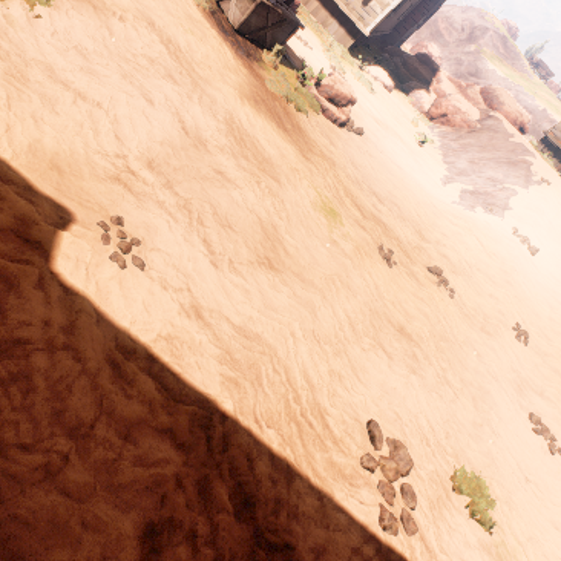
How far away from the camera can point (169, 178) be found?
4.43m

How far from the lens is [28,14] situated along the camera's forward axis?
415 cm

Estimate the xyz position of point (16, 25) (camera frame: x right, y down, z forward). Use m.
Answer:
(-2.37, -2.29, 3.93)

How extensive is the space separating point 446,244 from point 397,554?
291 inches

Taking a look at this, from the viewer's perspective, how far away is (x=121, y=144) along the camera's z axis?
417cm

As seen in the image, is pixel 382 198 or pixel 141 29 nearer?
pixel 141 29

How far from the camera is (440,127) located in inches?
798

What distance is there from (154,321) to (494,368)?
6696mm

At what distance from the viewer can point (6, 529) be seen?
2131 millimetres

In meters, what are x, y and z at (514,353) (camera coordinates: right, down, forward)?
(4.06, 1.19, 9.32)

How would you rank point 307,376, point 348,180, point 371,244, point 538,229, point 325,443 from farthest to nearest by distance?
point 538,229, point 348,180, point 371,244, point 307,376, point 325,443

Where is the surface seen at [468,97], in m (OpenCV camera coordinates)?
(9.19, -9.18, 24.19)

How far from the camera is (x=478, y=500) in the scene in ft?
17.2

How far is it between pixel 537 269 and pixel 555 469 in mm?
6067

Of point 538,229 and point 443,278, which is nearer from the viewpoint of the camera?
point 443,278

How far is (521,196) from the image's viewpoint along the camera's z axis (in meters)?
14.8

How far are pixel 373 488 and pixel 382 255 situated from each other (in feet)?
13.3

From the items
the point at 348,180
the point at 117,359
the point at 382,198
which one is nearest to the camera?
the point at 117,359

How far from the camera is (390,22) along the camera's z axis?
72.1ft

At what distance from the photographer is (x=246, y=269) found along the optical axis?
14.9 ft

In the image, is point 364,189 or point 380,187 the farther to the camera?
point 380,187

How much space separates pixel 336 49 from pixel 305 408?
48.6 feet

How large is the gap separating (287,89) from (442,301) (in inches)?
184
